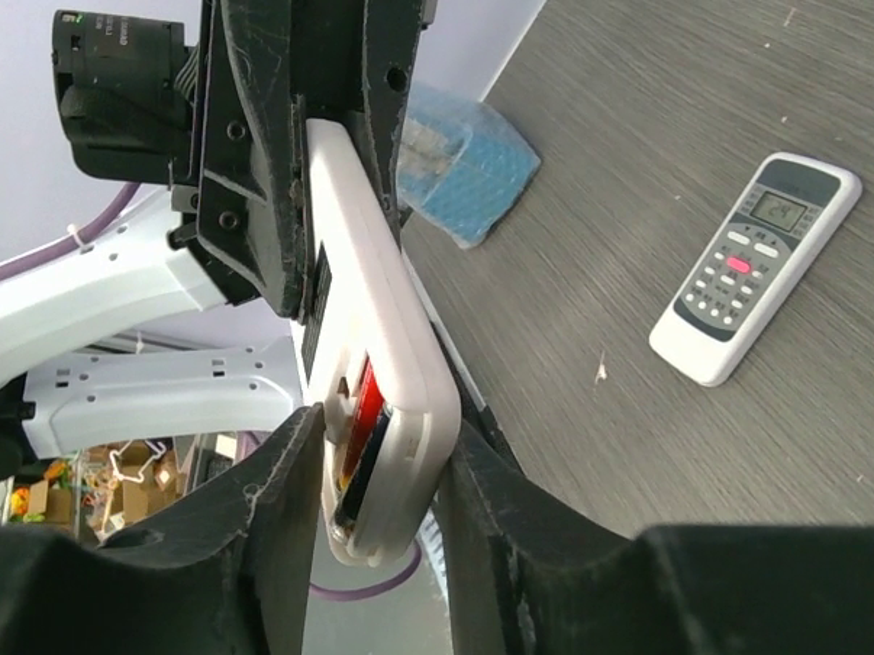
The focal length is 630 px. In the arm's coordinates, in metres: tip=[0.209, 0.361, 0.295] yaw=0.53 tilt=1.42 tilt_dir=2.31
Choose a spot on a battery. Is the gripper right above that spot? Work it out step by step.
Battery: pixel (363, 410)
Where the gripper would land: (858, 528)
Error right in the picture ≈ 0.019 m, after correcting for the viewing angle (in raw pixels, the point is left of the landing spot)
Error up in the picture ≈ -0.007 m, after correcting for the viewing angle (in raw pixels, the point is above the landing spot)
Picture right, in the arm's axes = (cos(yaw), sin(yaw)) = (cos(0.53), sin(0.53)) = (0.863, 0.506)
Picture up, in the arm's axes = (-sin(yaw), cos(yaw)) = (-0.506, 0.863)
Move = error right · picture right + error up · picture up = 0.019 · (0.863, 0.506) + (-0.007) · (-0.506, 0.863) = (0.020, 0.004) m
New position = tip + move = (0.209, 0.361) + (0.020, 0.004) = (0.229, 0.365) m
Distance to move = √(0.020² + 0.004²) = 0.02040 m
Lined up (within 0.02 m)? 0.02040 ≥ 0.02, so no
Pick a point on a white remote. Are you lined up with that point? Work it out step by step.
White remote: pixel (383, 312)
Where the gripper would land: (858, 528)
Error right in the picture ≈ 0.028 m, after correcting for the viewing angle (in raw pixels, the point is left of the landing spot)
Error up in the picture ≈ 0.012 m
Picture right, in the arm's axes = (cos(yaw), sin(yaw)) = (cos(0.53), sin(0.53)) = (0.863, 0.506)
Picture up, in the arm's axes = (-sin(yaw), cos(yaw)) = (-0.506, 0.863)
Move = error right · picture right + error up · picture up = 0.028 · (0.863, 0.506) + 0.012 · (-0.506, 0.863) = (0.018, 0.025) m
New position = tip + move = (0.209, 0.361) + (0.018, 0.025) = (0.227, 0.386) m
Distance to move = √(0.018² + 0.025²) = 0.031 m
Lined up (within 0.02 m)? 0.031 ≥ 0.02, so no
